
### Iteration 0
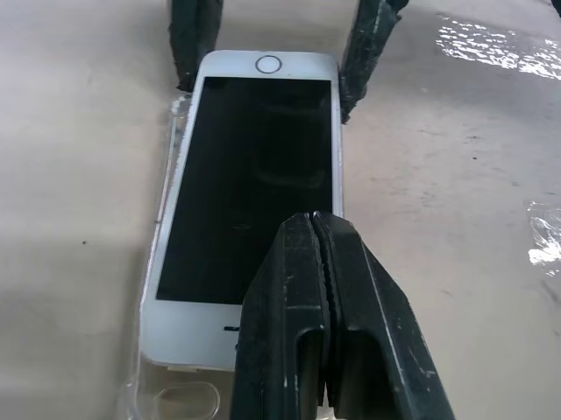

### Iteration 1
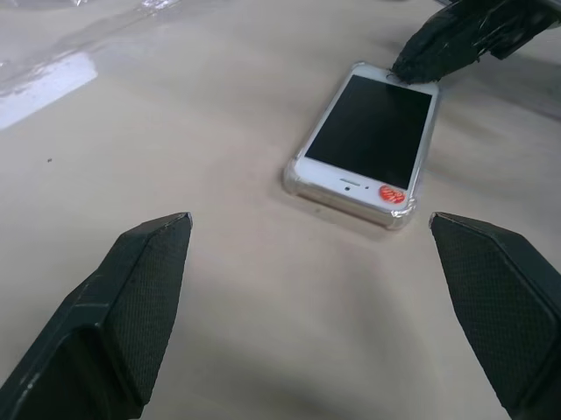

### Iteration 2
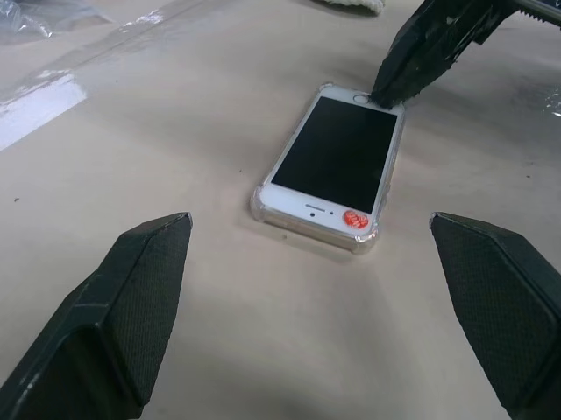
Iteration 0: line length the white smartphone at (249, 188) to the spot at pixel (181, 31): 66 mm
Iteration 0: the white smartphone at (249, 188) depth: 110 mm
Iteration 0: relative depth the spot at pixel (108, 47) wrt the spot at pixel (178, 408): 63 mm
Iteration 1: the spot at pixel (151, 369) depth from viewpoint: 72 mm
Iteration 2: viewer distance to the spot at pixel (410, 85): 203 mm
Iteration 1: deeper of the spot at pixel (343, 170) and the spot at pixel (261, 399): the spot at pixel (343, 170)
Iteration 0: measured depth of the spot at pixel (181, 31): 125 mm
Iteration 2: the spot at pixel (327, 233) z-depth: 143 mm
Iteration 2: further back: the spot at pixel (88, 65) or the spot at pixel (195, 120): the spot at pixel (88, 65)
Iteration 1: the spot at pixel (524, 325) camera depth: 62 mm
